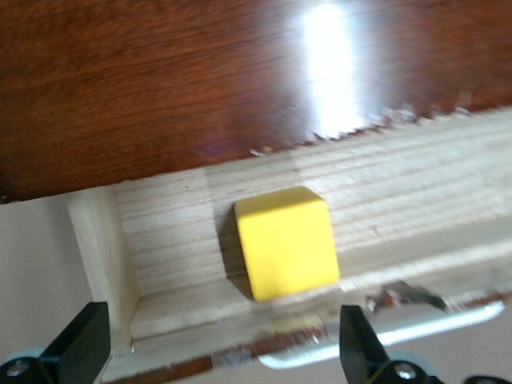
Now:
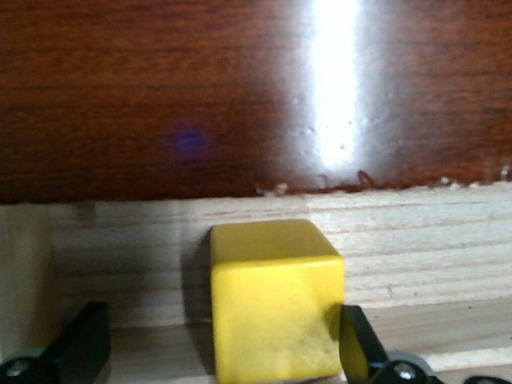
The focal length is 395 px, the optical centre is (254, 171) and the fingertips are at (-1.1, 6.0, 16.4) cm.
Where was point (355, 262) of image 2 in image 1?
[344, 212]
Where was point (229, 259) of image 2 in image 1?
[247, 212]
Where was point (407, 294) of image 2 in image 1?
[389, 231]
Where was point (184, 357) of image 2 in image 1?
[229, 293]
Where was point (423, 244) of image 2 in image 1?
[393, 191]
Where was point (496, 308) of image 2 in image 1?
[459, 231]
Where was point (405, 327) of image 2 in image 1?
[390, 253]
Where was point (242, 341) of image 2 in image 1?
[267, 266]
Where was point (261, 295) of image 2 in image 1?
[274, 233]
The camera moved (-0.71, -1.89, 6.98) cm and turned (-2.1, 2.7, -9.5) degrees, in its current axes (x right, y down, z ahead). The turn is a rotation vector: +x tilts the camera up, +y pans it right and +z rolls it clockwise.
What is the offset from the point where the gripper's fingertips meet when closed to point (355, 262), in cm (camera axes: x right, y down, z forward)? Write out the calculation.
Same point in image 1: (344, 212)
Lens distortion: small
With the camera's turn undone = (344, 212) rotated by (2.1, -2.7, 9.5) degrees = (318, 210)
Shift in y = 210 - 262 = -52 px
Pixels from centre = 210 - 171 = 39 px
Depth = (focal length * move down - pixels from centre * move ahead) / shift = (395 * (-1.89) - 39 * 6.98) / (-52) = (-746.55 - 272.22) / (-52) = -1018.77 / (-52) = 19.6 cm
Right of the camera = (x - centre x) * depth / focal length = (355 - 254) * 19.6 / 395 = 5.0 cm
Down from the camera = (y - centre y) * depth / focal length = (262 - 171) * 19.6 / 395 = 4.5 cm
Offset = (right, down, depth) - fingertips = (5.0, 4.5, 19.6) - (-1.1, 6.0, 16.4) = (6.1, -1.5, 3.2) cm
Between the fingers? no
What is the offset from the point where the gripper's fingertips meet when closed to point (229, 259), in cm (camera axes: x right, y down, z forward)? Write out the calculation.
Same point in image 1: (247, 212)
Lens distortion: small
With the camera's turn undone = (247, 212) rotated by (2.1, -2.7, 9.5) degrees = (223, 194)
Shift in y = 194 - 259 = -65 px
Pixels from centre = 194 - 171 = 23 px
Depth = (focal length * move down - pixels from centre * move ahead) / shift = (395 * (-1.89) - 23 * 6.98) / (-65) = (-746.55 - 160.54) / (-65) = -907.09 / (-65) = 14.0 cm
Right of the camera = (x - centre x) * depth / focal length = (229 - 254) * 14.0 / 395 = -0.9 cm
Down from the camera = (y - centre y) * depth / focal length = (259 - 171) * 14.0 / 395 = 3.1 cm
Offset = (right, down, depth) - fingertips = (-0.9, 3.1, 14.0) - (-1.1, 6.0, 16.4) = (0.2, -2.9, -2.4) cm
Between the fingers? no
